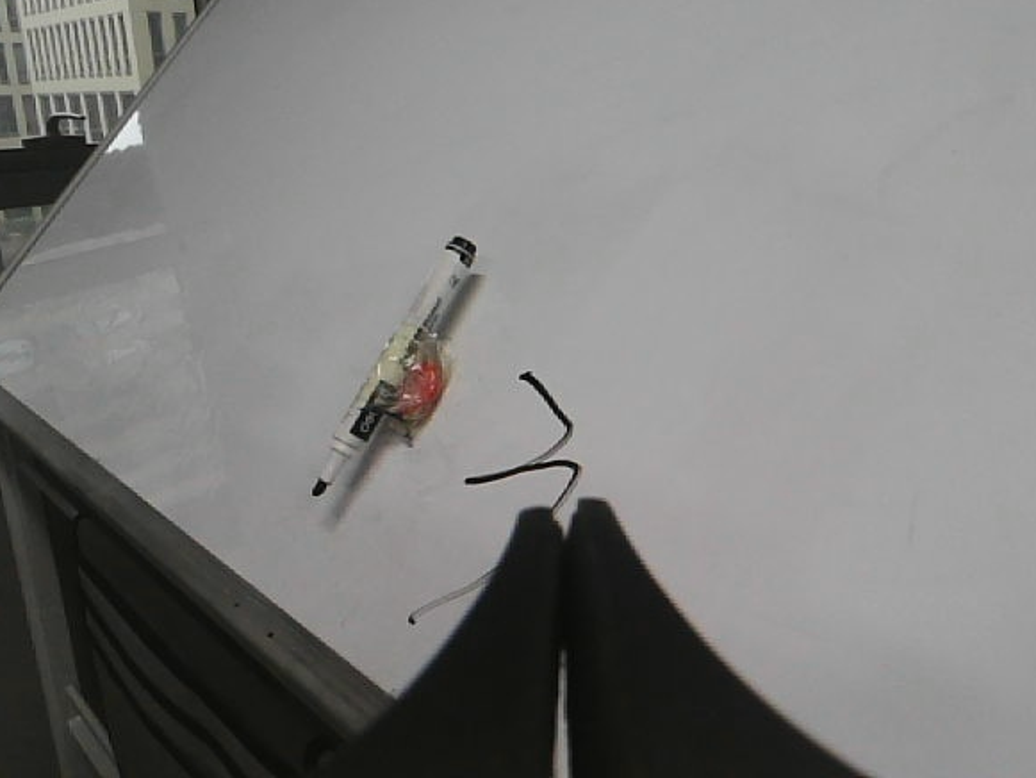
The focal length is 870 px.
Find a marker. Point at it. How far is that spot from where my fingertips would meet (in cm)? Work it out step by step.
Where the fingertips would meet: at (575, 568), depth ≈ 11.7 cm
Marker: at (423, 323), depth ≈ 41.8 cm
Ahead = object depth − fingertip depth = 41.8 − 11.7 = 30.1 cm
Right of the fingertips ≈ -7.1 cm
Down from the fingertips ≈ -3.5 cm
Straight-line distance = √(ahead² + right² + down²) = √(30.1² + (-7.1)² + (-3.5)²) = 31.1 cm
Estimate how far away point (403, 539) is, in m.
0.38
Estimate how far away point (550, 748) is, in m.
0.07
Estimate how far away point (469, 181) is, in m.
0.49
